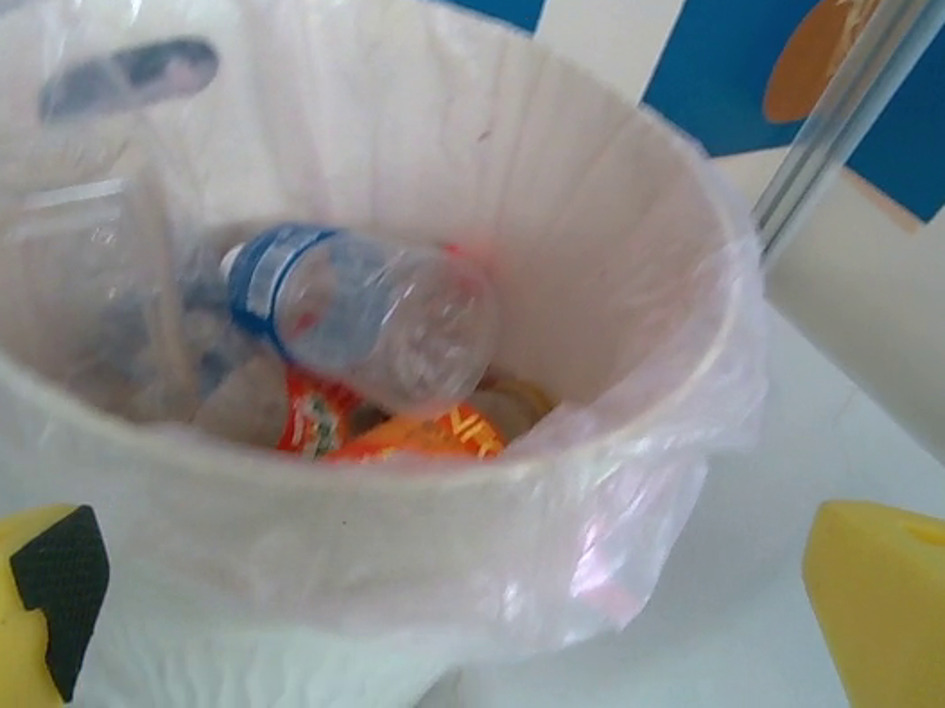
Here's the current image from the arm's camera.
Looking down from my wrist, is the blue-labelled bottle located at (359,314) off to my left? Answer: Yep
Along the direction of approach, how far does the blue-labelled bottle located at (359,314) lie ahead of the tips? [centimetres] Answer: 18.2
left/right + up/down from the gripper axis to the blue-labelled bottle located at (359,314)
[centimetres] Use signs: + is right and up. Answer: [-3.6, -6.6]
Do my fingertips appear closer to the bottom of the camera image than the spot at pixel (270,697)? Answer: Nope
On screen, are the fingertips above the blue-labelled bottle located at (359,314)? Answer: Nope
